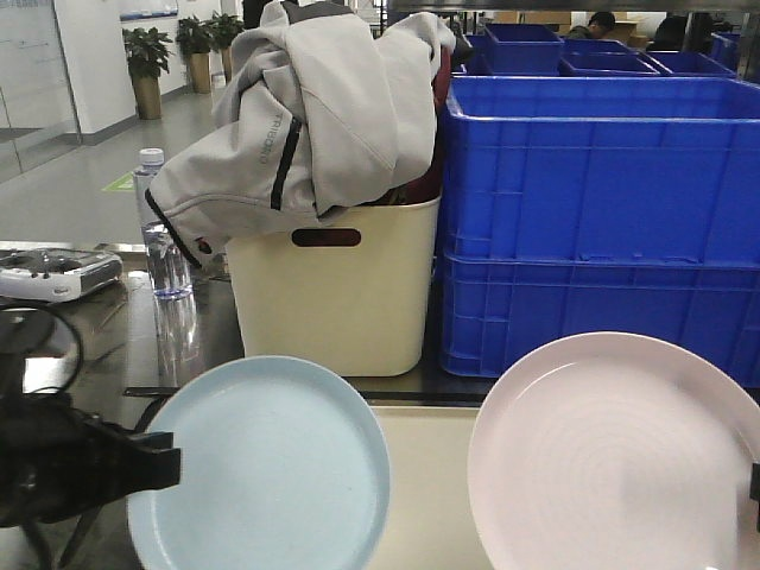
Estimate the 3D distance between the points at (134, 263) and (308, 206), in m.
0.655
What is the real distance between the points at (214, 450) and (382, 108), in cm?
33.1
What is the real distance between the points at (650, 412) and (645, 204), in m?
0.330
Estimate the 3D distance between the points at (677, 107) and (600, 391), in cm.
65.8
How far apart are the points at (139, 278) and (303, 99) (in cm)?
63.3
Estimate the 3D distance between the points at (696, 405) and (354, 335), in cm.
40.2
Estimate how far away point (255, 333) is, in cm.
70.0
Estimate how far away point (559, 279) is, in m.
0.672
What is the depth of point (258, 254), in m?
0.647
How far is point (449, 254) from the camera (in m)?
0.677
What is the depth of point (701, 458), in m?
0.358
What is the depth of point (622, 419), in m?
0.375
